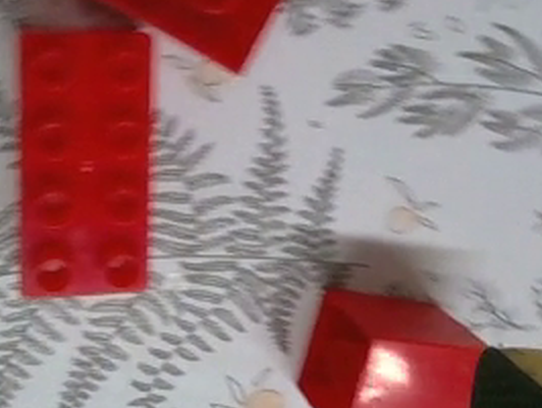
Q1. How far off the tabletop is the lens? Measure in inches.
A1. 7.9 inches

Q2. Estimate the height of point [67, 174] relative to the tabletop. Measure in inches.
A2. 0.8 inches

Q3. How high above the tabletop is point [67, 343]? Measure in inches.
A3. 0.0 inches

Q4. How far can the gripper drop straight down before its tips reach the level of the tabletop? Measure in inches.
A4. 4.6 inches

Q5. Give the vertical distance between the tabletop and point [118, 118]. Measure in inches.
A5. 0.7 inches

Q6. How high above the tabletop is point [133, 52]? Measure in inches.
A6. 0.7 inches

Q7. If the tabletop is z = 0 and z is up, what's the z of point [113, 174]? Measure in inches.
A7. 0.7 inches

